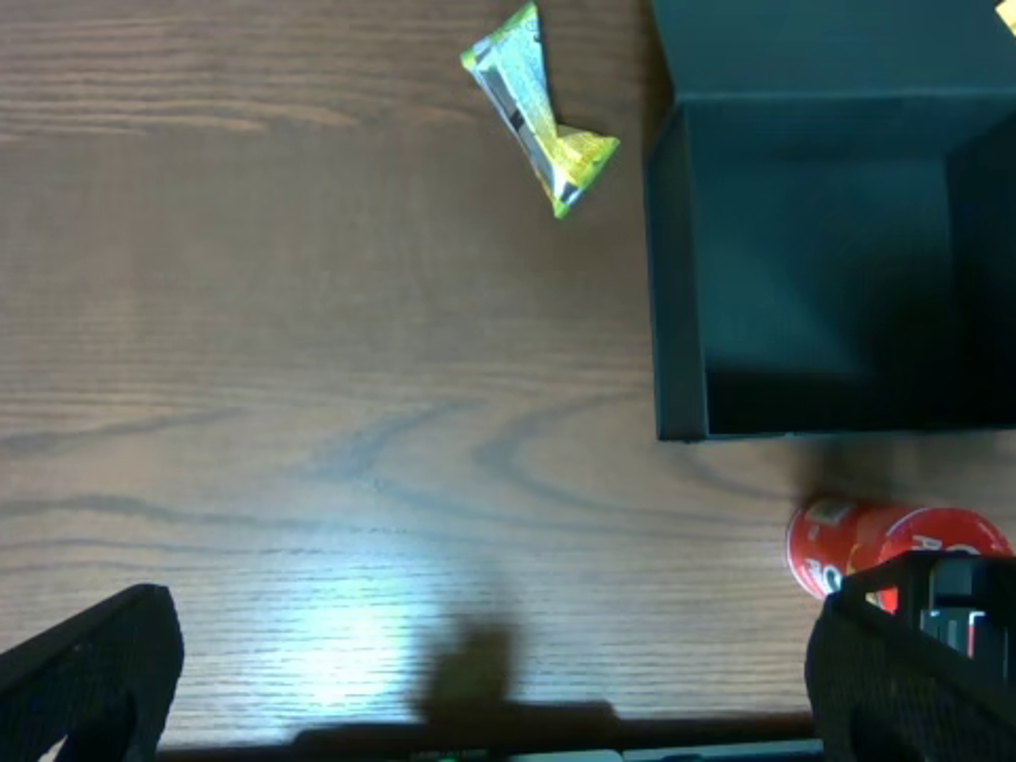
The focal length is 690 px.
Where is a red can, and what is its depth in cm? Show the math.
Pixel: (849, 532)
Opposite edges: (788, 555), (974, 513)
Apparent size = √((974 − 788)² + (555 − 513)²) = 191 px
Actual size ≈ 10.6 cm
Depth = focal length × actual size / apparent size = 690 × 10.6 / 191 = 38.3 cm
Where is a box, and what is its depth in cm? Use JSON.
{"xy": [854, 263], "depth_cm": 43.4}
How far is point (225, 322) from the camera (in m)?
0.430
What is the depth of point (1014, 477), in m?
0.425
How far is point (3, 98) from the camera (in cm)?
44.1
